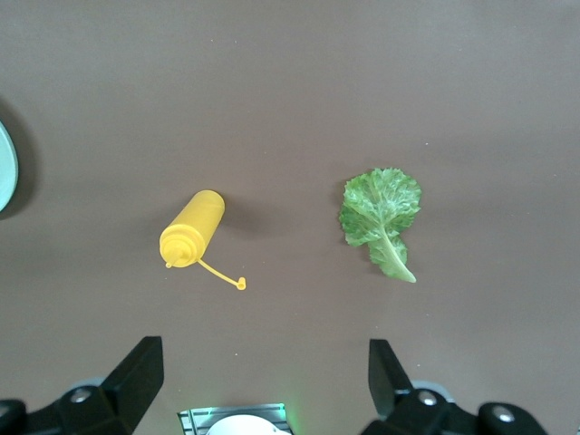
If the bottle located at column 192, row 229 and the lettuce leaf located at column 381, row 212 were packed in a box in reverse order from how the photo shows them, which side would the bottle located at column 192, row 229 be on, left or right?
right
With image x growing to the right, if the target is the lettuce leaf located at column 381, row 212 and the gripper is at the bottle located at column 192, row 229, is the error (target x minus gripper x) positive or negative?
positive
